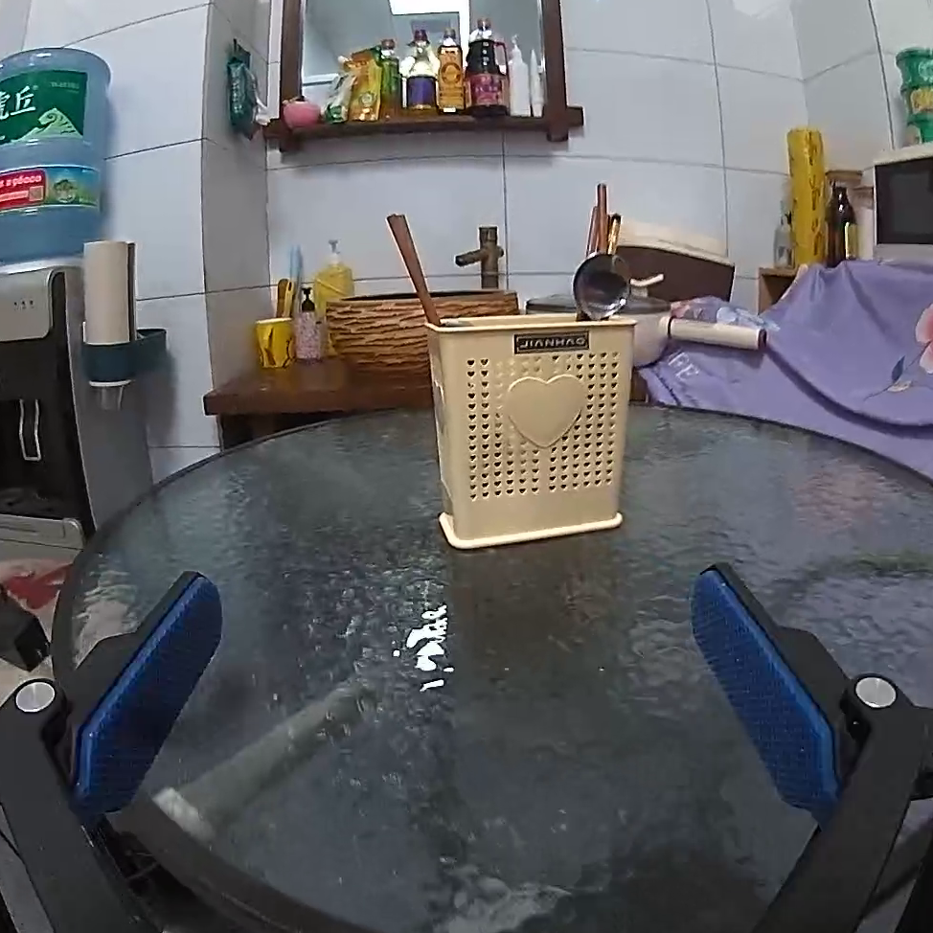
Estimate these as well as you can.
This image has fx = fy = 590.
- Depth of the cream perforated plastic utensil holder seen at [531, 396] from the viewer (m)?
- 0.391 m
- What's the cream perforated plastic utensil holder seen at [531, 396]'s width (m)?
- 0.135 m
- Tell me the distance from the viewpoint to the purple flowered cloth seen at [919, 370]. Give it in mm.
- 758 mm
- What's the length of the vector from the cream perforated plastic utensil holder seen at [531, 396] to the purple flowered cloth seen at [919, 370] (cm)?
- 80.9 cm
